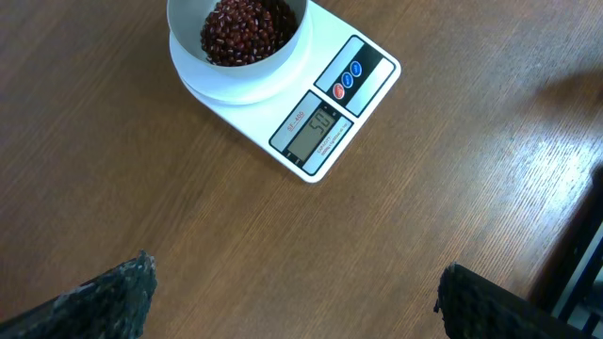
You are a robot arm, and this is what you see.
- What distance is the bowl near (183, 26) from the robot's fingertips? Roughly is fine. Say it as you would aloud.
- twenty-six centimetres
- fingers to the scale near (300, 108) how far
Roughly is fine. Say it as you would aloud.
- twenty-three centimetres
